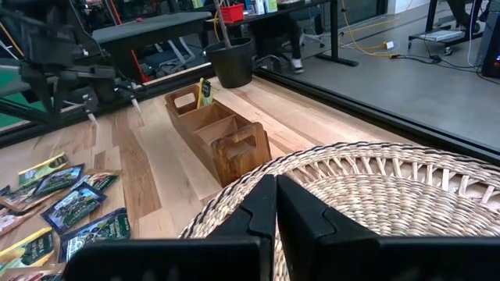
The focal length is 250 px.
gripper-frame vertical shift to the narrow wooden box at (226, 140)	down 2.1 in
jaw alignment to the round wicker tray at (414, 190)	right 6.0 in, down 3.3 in
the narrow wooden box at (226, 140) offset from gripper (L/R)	left 1.8 in
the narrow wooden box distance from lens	12.3 in
